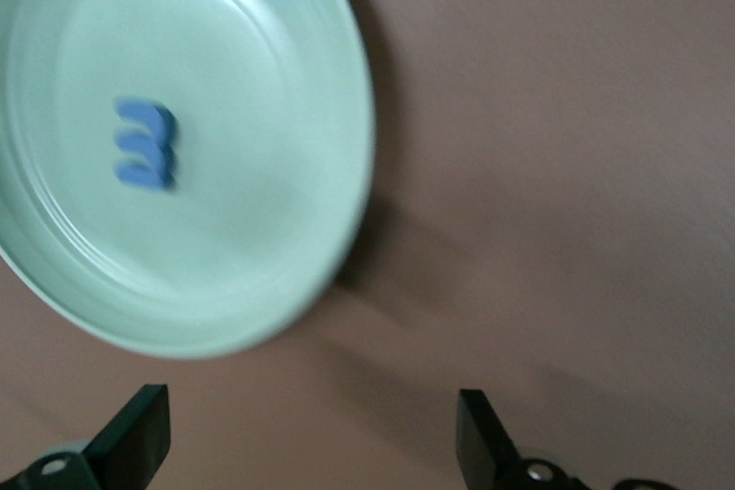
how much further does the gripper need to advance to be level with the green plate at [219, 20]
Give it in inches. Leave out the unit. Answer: 1.6
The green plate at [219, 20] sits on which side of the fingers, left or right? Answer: left
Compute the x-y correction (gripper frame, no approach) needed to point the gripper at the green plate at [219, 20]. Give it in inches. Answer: 1.5 left, 5.5 up
